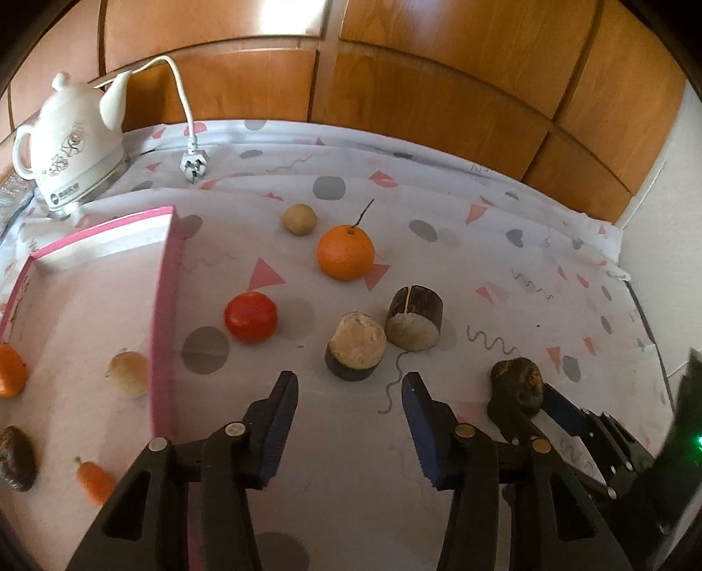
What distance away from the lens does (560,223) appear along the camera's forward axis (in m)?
0.36

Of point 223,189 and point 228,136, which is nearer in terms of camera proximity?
point 223,189

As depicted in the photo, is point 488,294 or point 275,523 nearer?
point 275,523

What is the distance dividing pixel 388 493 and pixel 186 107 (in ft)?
1.18

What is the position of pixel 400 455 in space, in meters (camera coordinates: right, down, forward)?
(0.028, 0.081, 0.128)

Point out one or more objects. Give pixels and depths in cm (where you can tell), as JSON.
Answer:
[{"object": "carrot", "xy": [93, 481]}, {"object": "small tan fruit", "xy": [299, 219], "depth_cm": 19.9}, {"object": "pink tray", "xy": [165, 281], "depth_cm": 13.2}, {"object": "red tomato", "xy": [251, 316], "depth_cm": 13.8}, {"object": "white kettle", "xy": [73, 145]}]

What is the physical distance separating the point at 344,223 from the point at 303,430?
0.17 m

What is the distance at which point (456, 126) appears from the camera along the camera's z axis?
12.53 inches

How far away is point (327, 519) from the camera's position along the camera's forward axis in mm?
100

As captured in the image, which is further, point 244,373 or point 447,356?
point 447,356

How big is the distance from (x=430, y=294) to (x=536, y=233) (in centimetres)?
24.7

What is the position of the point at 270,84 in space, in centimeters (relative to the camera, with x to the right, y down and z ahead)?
(-10.8, -30.4, 26.4)

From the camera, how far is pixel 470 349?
0.18 m

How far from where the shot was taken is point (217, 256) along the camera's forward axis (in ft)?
0.59

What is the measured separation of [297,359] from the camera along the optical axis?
150 millimetres

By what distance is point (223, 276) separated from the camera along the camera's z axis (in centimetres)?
17.0

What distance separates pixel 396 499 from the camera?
11.2 cm

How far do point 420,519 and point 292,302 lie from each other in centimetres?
15.1
